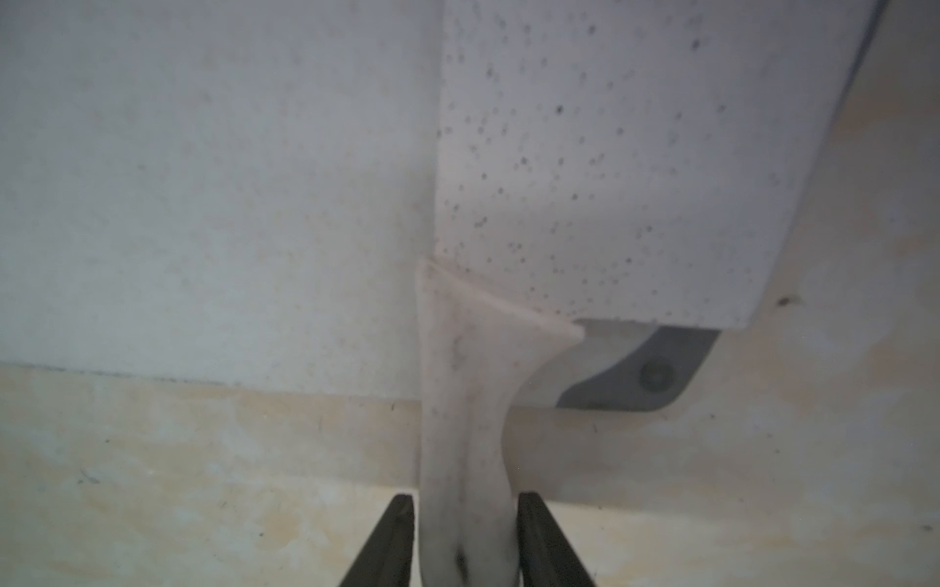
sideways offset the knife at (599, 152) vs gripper 0.024 m right
